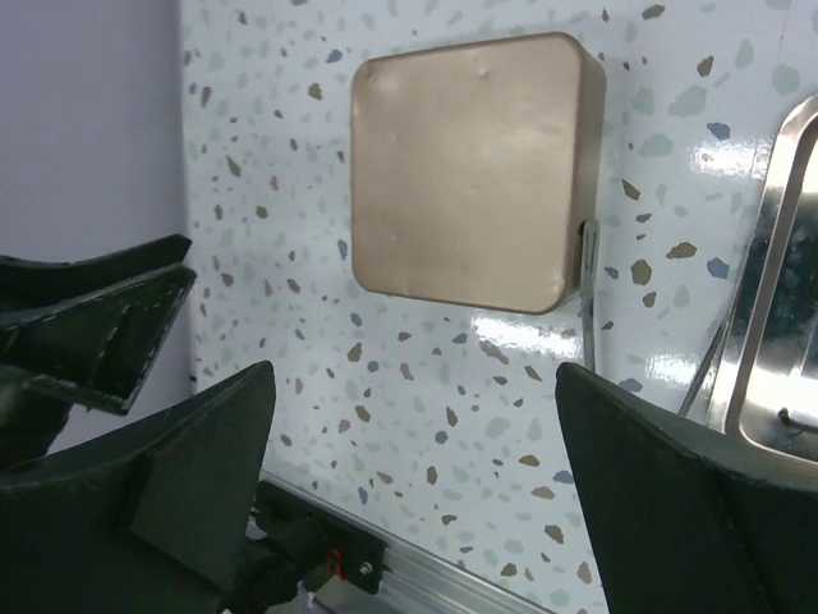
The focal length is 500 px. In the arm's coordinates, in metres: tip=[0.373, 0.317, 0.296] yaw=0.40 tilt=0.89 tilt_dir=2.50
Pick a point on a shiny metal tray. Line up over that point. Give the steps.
Shiny metal tray: at (764, 386)
Going straight down, the gripper lands at: (613, 295)
Error right in the picture ≈ 0.103 m
Error up in the picture ≈ -0.058 m
Picture right, in the arm's axes = (cos(yaw), sin(yaw)) = (cos(0.40), sin(0.40)) = (0.921, 0.389)
Picture up, in the arm's axes = (-sin(yaw), cos(yaw)) = (-0.389, 0.921)
Move = error right * picture right + error up * picture up = 0.103 * (0.921, 0.389) + (-0.058) * (-0.389, 0.921) = (0.117, -0.013) m
Target = tip + move = (0.373, 0.317) + (0.117, -0.013) = (0.490, 0.304) m
Length of the move = sqrt(0.117^2 + (-0.013)^2) = 0.118 m
Lined up before the move (within 0.02 m)? 0.118 >= 0.02, so no
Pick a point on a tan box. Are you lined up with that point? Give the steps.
Tan box: at (476, 137)
Going straight down, the gripper lands at: (613, 295)
Error right in the picture ≈ -0.083 m
Error up in the picture ≈ 0.112 m
Picture right, in the arm's axes = (cos(yaw), sin(yaw)) = (cos(0.40), sin(0.40)) = (0.921, 0.389)
Picture up, in the arm's axes = (-sin(yaw), cos(yaw)) = (-0.389, 0.921)
Move = error right * picture right + error up * picture up = -0.083 * (0.921, 0.389) + 0.112 * (-0.389, 0.921) = (-0.120, 0.071) m
Target = tip + move = (0.373, 0.317) + (-0.120, 0.071) = (0.253, 0.388) m
Length of the move = sqrt((-0.120)^2 + 0.071^2) = 0.139 m
Lined up (within 0.02 m)? 0.139 >= 0.02, so no
